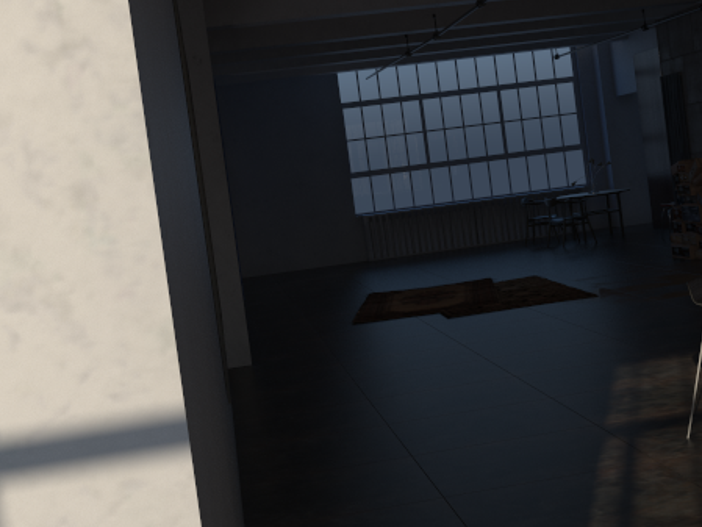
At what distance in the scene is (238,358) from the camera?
13.1 m

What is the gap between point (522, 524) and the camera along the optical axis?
20.1 ft

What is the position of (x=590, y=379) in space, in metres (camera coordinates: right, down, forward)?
(1.68, 0.81, 9.63)

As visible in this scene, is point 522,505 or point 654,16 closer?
point 522,505

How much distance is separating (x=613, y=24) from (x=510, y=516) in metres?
17.7

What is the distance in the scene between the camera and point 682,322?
38.7 feet

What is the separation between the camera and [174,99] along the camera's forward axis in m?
3.28

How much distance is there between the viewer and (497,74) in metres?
26.4

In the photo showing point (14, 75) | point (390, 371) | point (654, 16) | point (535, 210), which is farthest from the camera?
point (535, 210)

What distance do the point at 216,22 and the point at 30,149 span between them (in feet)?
47.9

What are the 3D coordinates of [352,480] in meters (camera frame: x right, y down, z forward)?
(0.02, 1.17, 7.51)

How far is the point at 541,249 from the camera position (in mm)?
23044

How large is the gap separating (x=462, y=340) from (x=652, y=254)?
7.25 meters

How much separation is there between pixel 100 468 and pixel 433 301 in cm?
1518

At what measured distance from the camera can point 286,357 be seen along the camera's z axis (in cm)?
1326

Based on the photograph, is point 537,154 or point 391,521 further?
point 537,154

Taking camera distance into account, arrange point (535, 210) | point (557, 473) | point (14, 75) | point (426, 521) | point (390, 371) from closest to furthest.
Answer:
point (14, 75), point (426, 521), point (557, 473), point (390, 371), point (535, 210)

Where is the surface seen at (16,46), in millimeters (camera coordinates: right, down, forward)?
(-309, -202, 1321)

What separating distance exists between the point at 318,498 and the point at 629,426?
6.21 ft

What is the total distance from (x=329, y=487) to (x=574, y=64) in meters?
20.2

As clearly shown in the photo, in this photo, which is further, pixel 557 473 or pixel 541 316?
pixel 541 316

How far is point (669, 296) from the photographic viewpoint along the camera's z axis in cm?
1389

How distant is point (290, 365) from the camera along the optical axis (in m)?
12.7
